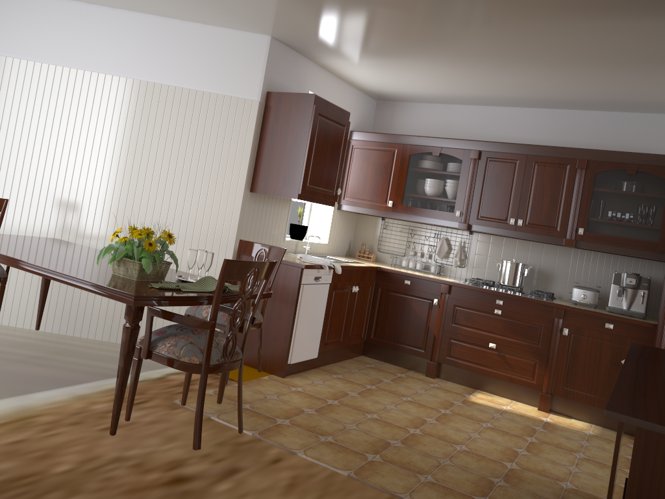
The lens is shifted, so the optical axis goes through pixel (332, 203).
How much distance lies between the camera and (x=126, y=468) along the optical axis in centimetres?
239

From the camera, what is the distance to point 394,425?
3.44 metres

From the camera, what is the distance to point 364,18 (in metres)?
3.64

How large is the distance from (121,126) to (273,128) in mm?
1131

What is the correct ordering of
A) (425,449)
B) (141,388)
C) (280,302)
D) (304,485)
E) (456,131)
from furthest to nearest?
(456,131)
(280,302)
(141,388)
(425,449)
(304,485)

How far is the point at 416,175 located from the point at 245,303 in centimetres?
309

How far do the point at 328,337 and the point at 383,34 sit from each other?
7.61ft

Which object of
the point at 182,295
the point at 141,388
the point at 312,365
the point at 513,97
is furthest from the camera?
the point at 513,97

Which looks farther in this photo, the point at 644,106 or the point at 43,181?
the point at 644,106

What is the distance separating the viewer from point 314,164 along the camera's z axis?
13.9ft

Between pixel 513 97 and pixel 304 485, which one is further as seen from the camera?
pixel 513 97

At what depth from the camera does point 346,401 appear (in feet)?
12.3

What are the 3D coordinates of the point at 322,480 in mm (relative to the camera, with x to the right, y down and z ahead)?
(-45, 1244, 2580)

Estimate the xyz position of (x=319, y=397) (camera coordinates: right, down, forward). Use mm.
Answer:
(-86, 1259, 3720)

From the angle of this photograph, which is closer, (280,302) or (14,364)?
(14,364)

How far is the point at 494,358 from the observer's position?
4.54 m

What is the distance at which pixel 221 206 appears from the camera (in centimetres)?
429

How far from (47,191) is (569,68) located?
383 cm

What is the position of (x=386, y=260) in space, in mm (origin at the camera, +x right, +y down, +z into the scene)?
(534, 571, 5717)

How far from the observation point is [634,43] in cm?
331

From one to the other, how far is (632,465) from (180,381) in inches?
100

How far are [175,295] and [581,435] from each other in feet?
9.97

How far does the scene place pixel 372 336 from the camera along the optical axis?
16.7ft
